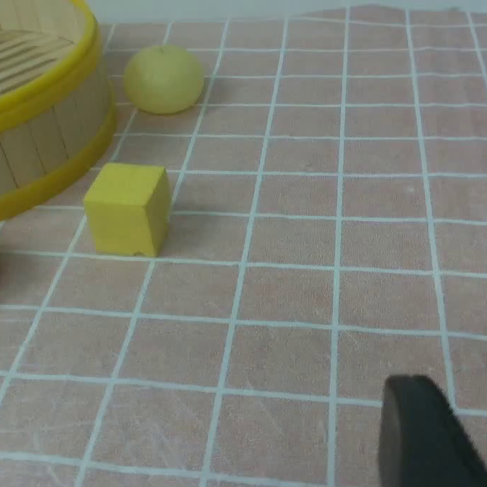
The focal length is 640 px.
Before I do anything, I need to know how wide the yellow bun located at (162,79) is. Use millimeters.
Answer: About 56 millimetres across.
